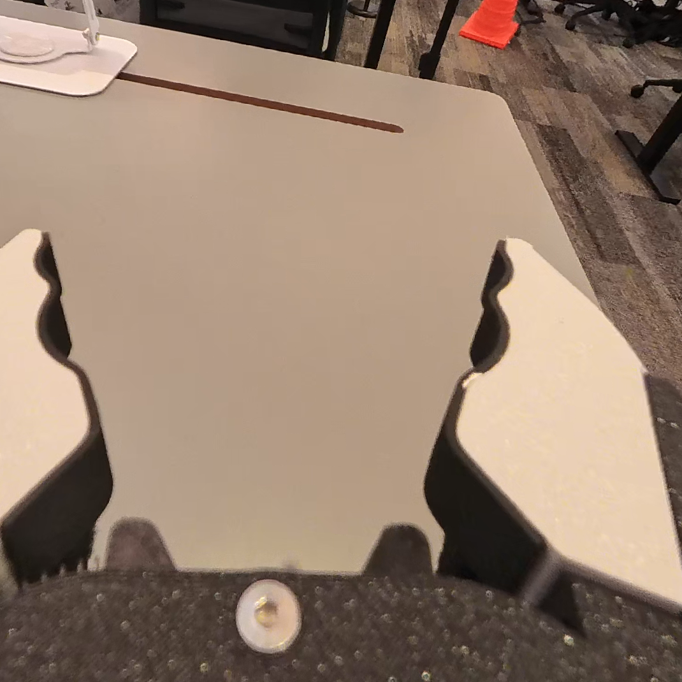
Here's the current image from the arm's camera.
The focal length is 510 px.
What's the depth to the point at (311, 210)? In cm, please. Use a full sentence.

Looking through the camera, the point at (311, 210) is about 45.3 centimeters away.

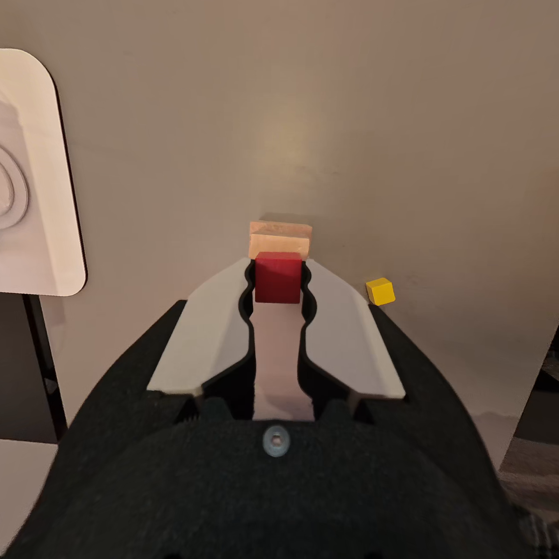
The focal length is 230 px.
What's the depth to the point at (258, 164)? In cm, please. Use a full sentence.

Looking through the camera, the point at (258, 164) is about 22.3 centimeters away.

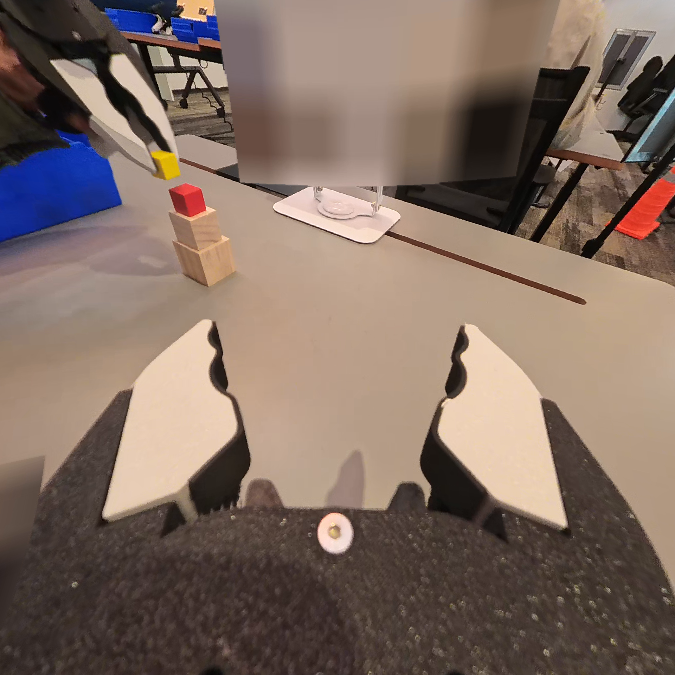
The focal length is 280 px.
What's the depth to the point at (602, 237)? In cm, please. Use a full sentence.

Looking through the camera, the point at (602, 237) is about 93.8 centimeters away.

